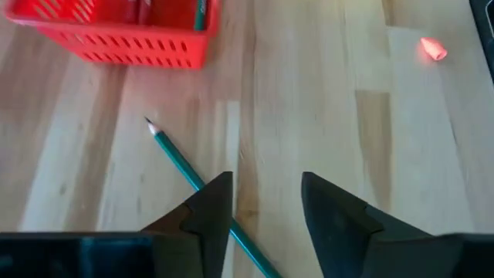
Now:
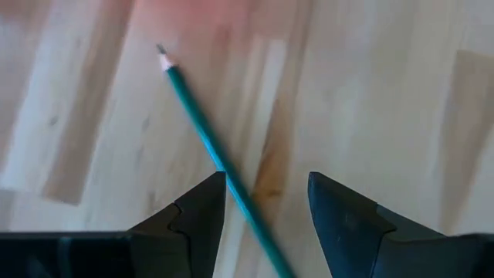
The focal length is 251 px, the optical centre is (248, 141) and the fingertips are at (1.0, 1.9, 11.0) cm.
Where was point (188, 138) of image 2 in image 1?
[177, 183]
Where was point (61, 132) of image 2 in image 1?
[70, 199]
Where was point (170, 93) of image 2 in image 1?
[159, 151]
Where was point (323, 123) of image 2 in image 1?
[277, 155]
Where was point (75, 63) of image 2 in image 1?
[78, 143]
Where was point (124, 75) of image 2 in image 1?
[121, 144]
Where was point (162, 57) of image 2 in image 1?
[150, 126]
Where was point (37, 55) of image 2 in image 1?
[46, 143]
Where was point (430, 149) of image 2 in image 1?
[356, 161]
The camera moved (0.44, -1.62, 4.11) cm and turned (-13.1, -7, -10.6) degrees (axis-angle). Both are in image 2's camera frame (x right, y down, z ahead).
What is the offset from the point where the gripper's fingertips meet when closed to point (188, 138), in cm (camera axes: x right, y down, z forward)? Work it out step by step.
Match in image 1: (177, 183)
Lens distortion: small
Without the rotation = (177, 183) rotated by (13.1, 7, 10.6) degrees = (208, 115)
Parallax in y = 115 - 138 = -23 px
Pixels from centre = 115 - 141 = -26 px
Depth = (focal length * move down - pixels from centre * move ahead) / parallax = (251 * (-1.62) - (-26) * 4.11) / (-23) = (-406.62 - (-106.86)) / (-23) = -299.76 / (-23) = 13.0 cm
Right of the camera = (x - centre x) * depth / focal length = (188 - 248) * 13.0 / 251 = -3.1 cm
Down from the camera = (y - centre y) * depth / focal length = (138 - 141) * 13.0 / 251 = -0.2 cm
From the fingertips = (right, down, depth) - fingertips = (-3.1, -0.2, 13.0) - (1.0, 1.9, 11.0) = (-4.1, -2.1, 2.0) cm
Between the fingers? no
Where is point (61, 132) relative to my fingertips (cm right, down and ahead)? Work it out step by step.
Match in image 1: (70, 199)
Lens distortion: small
Without the rotation = (70, 199) rotated by (13.1, 7, 10.6) degrees = (112, 111)
Parallax in x = 112 - 61 = 51 px
Pixels from centre = 112 - 248 = -136 px
Depth = (focal length * move right - pixels from centre * move ahead) / parallax = (251 * 0.44 - (-136) * 4.11) / 51 = (110.44 - (-558.96)) / 51 = 669.4 / 51 = 13.1 cm
Right of the camera = (x - centre x) * depth / focal length = (61 - 248) * 13.1 / 251 = -9.8 cm
Down from the camera = (y - centre y) * depth / focal length = (132 - 141) * 13.1 / 251 = -0.5 cm
From the fingertips = (right, down, depth) - fingertips = (-9.8, -0.5, 13.1) - (1.0, 1.9, 11.0) = (-10.8, -2.4, 2.1) cm
Between the fingers? no
